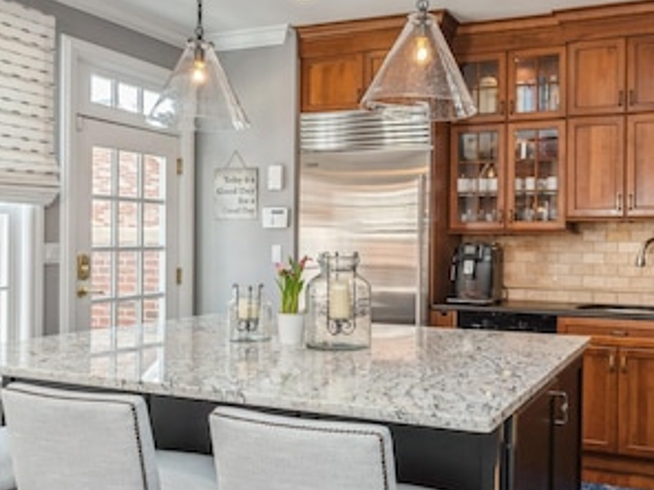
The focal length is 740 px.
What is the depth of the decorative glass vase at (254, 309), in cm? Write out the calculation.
Opposite edges: (251, 284), (251, 342)
Physical span ≈ 20.5 cm
Span in pixels = 342 − 284 = 58 px
Distance from the camera = focal length × physical span / span in pixels = 740 × 20.5 / 58 = 261.6 cm
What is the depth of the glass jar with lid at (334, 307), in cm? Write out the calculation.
Opposite edges: (337, 252), (337, 349)
Physical span ≈ 32.1 cm
Span in pixels = 349 − 252 = 97 px
Distance from the camera = focal length × physical span / span in pixels = 740 × 32.1 / 97 = 244.9 cm
